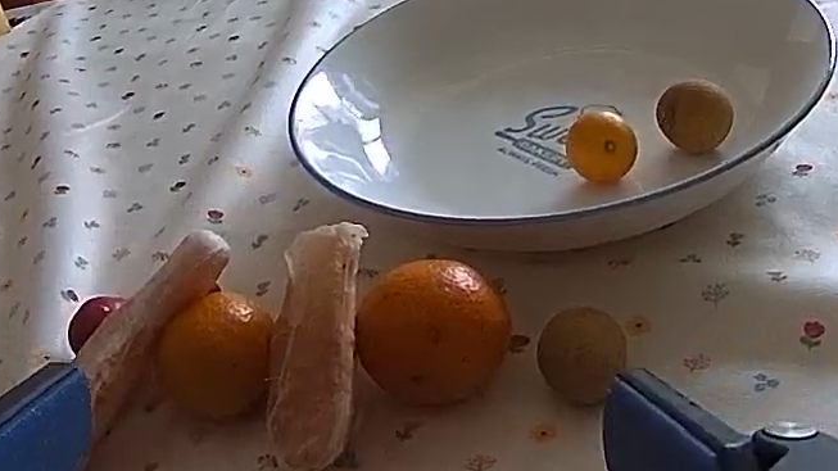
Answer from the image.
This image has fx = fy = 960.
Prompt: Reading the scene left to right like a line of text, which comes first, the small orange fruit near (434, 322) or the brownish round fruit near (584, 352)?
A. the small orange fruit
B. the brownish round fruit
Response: A

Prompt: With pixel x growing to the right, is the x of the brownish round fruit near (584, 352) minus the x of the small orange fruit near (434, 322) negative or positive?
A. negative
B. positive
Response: B

